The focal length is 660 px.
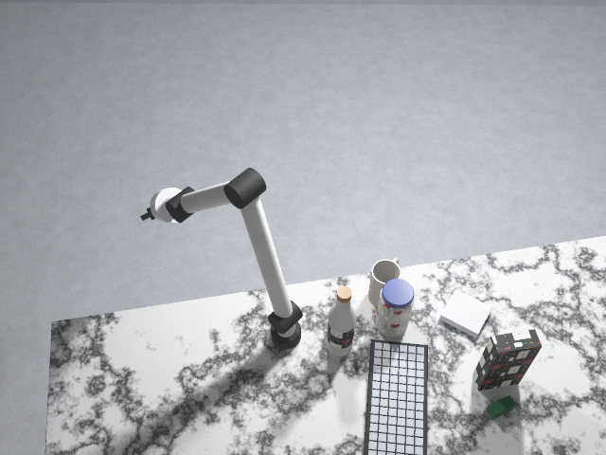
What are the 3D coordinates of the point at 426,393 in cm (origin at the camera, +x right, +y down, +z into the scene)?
(26.9, 36.1, 144.5)

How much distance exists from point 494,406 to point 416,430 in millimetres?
178

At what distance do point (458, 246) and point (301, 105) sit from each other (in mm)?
1027

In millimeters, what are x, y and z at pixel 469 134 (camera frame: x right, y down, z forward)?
(755, -424, 3019)

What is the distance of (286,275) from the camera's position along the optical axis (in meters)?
2.563

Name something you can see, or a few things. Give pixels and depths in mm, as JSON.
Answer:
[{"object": "keyboard", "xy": [397, 399], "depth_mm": 1437}]

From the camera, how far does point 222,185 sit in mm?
1245

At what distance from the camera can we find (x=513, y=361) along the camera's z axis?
136.4 centimetres

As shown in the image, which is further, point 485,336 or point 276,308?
point 485,336

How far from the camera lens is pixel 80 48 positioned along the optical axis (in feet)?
11.109

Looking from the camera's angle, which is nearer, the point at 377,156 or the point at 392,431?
the point at 392,431

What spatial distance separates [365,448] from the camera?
4.504 ft

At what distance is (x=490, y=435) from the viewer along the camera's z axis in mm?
1403

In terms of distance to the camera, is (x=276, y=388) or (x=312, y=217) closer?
(x=276, y=388)

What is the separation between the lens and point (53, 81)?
10.625 ft

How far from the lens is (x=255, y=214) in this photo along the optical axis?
4.051 feet

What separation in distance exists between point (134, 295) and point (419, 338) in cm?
132.7

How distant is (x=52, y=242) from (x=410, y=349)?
171.1cm
